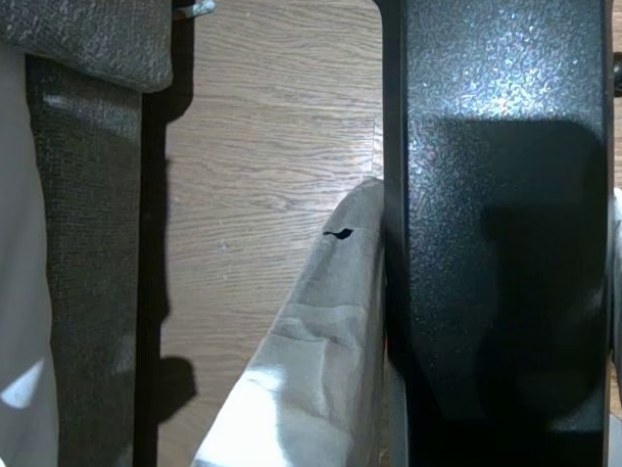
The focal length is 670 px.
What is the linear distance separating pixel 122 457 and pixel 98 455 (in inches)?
2.38

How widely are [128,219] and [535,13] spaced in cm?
70.2

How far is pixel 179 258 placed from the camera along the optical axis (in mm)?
906

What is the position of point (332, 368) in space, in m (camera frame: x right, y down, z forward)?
(0.003, 0.014, 0.072)

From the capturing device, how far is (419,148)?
0.288 ft

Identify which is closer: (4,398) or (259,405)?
(259,405)

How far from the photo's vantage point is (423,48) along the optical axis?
0.088 m

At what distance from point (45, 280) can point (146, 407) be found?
400 mm

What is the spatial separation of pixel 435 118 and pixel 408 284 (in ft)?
0.074

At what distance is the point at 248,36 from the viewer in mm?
875

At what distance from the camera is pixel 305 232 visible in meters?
0.882

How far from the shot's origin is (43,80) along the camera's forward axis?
0.573 m

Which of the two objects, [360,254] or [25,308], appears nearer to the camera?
[360,254]

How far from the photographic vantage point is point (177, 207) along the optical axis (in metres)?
0.902

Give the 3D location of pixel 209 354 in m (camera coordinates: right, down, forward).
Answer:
(-0.127, 0.158, 0.909)

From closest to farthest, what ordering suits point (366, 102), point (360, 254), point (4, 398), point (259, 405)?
point (259, 405) < point (360, 254) < point (4, 398) < point (366, 102)

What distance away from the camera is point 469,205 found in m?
0.087

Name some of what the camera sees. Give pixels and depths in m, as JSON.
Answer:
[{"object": "black phone handset", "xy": [497, 65], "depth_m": 0.086}]
